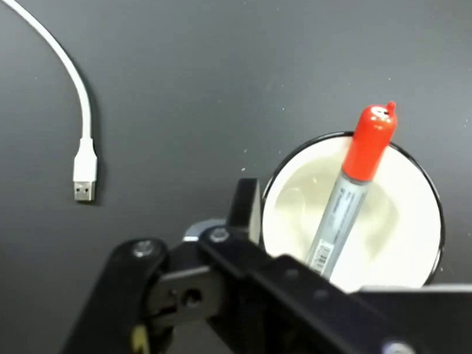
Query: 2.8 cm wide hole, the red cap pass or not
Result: Yes
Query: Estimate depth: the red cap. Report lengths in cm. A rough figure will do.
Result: Approx. 18 cm
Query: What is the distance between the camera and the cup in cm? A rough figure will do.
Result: Approx. 20 cm
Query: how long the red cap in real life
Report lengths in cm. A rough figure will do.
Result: Approx. 3 cm
